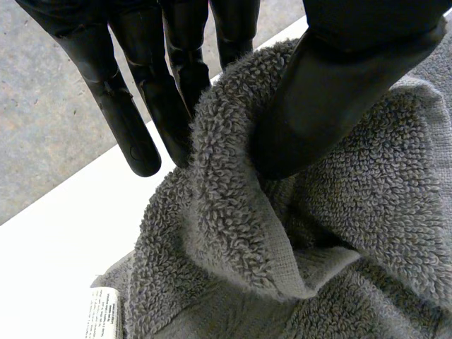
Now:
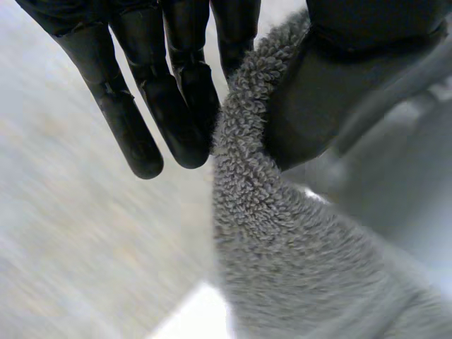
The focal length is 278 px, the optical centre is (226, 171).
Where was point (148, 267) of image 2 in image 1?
[26, 133]
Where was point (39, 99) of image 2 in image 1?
out of view
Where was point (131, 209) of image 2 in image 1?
[5, 70]
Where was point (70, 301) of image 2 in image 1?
out of view
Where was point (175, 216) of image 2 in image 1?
[58, 88]
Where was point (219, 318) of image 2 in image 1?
[91, 183]
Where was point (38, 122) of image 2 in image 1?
out of view
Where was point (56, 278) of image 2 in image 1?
out of view
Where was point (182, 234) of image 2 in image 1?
[65, 107]
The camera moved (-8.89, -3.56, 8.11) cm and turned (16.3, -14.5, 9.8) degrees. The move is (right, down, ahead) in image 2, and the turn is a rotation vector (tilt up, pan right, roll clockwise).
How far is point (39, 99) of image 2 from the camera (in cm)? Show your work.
Match in image 1: out of view, so can't triangulate
Depth ≈ 46.6 cm
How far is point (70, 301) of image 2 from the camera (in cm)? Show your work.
Match in image 1: out of view, so can't triangulate
Depth ≈ 47.4 cm
